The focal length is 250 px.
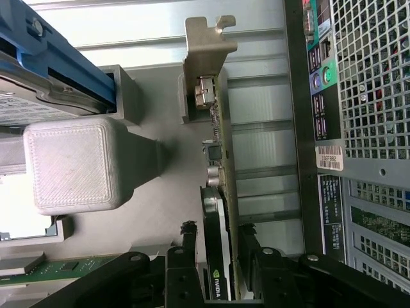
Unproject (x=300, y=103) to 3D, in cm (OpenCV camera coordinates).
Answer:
(7.7, -4.3, 20.2)

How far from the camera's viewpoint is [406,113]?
114 millimetres

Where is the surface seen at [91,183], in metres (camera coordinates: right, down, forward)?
(-0.033, 0.008, 0.073)

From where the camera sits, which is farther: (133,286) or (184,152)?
(184,152)

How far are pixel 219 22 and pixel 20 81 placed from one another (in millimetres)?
80

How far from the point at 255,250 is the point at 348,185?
125mm

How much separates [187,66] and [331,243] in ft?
0.607

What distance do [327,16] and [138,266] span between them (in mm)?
187

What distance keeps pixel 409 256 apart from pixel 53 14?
1.032 ft

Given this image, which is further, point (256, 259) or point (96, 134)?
point (256, 259)

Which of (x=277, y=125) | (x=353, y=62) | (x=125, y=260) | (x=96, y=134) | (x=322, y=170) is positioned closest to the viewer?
(x=96, y=134)

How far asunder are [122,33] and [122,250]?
18.6cm

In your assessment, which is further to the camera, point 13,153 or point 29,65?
point 13,153

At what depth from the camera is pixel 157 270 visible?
0.098 meters

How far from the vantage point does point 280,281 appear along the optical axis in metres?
0.083

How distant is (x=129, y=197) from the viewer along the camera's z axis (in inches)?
3.39

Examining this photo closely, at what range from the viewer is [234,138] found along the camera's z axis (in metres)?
0.220

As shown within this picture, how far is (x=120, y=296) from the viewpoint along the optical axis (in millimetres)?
89

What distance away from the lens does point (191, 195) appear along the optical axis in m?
0.216

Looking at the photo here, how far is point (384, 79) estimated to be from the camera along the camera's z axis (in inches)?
4.91

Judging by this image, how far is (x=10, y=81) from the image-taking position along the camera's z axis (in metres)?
0.096

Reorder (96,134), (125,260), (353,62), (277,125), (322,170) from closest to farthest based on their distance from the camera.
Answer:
(96,134), (125,260), (353,62), (322,170), (277,125)

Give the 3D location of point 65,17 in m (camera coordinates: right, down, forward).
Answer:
(-0.120, -0.121, 0.216)
